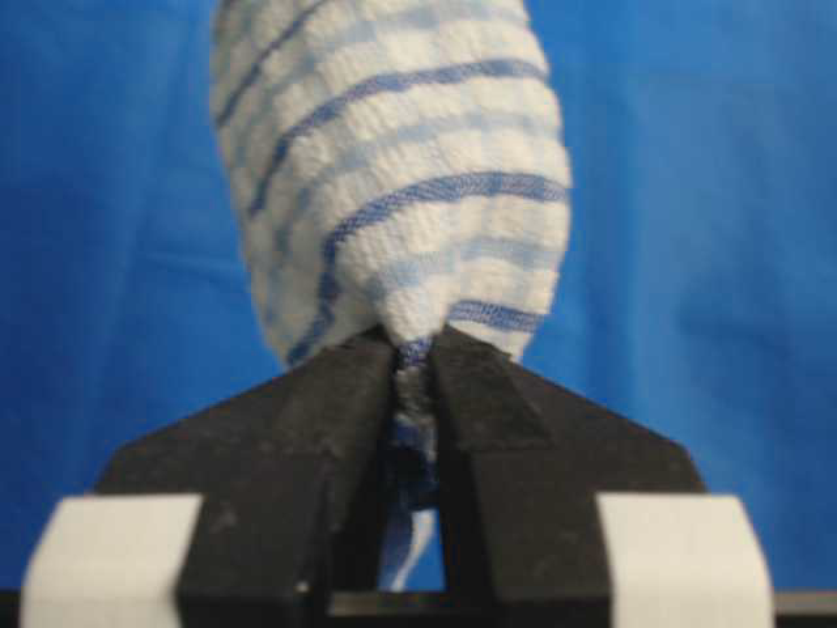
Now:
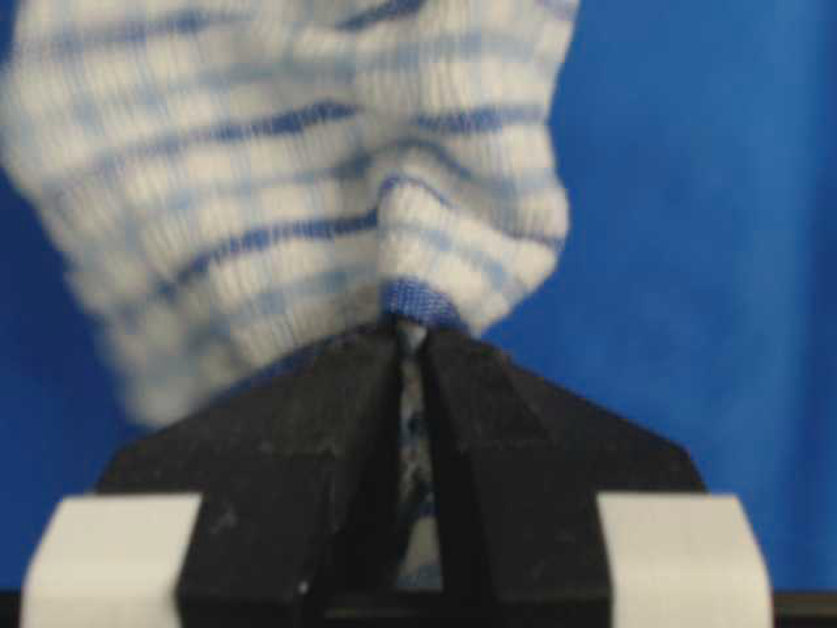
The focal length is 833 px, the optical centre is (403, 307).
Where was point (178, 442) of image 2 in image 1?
on the gripper
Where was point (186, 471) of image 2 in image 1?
on the gripper
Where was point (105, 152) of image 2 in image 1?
hidden
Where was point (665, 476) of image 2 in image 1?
on the gripper
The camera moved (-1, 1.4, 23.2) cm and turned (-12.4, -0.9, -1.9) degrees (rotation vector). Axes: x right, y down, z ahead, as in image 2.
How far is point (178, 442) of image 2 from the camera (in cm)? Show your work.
Same point in image 1: it moves with the camera, so can't triangulate
Estimated depth ~ 7.5 cm
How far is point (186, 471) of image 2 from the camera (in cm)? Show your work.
Same point in image 1: it moves with the camera, so can't triangulate
Estimated depth ~ 7.0 cm
